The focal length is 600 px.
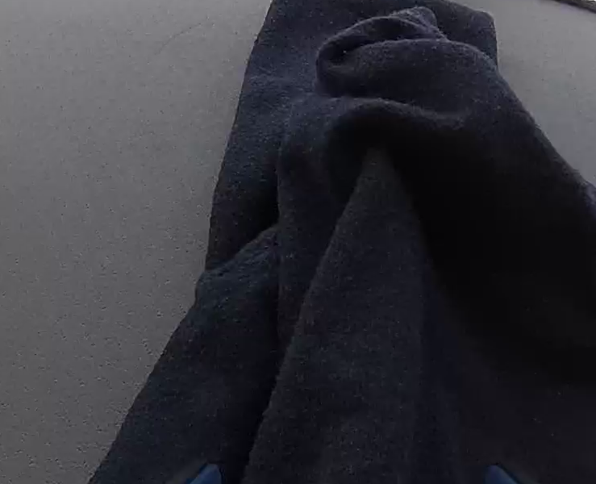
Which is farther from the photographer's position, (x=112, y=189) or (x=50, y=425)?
(x=112, y=189)

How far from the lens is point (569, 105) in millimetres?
369

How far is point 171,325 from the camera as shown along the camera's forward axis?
24.6 centimetres

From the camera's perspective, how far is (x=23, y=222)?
278mm

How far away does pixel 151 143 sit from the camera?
0.316 meters

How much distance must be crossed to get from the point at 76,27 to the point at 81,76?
66mm

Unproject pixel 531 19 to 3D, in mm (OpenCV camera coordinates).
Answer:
(184, -187, 441)

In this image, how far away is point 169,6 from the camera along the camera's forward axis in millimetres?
409

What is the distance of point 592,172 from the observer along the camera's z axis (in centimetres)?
32.7

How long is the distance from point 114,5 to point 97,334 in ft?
0.913

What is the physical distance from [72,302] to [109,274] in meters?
0.021

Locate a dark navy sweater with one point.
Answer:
(435, 260)

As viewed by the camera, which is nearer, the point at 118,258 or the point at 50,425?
the point at 50,425

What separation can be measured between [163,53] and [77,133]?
0.086 meters

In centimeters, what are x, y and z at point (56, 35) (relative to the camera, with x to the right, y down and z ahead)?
(-17.1, -14.9, 38.4)

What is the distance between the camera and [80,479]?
0.203 meters

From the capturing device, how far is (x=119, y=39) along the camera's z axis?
0.379m
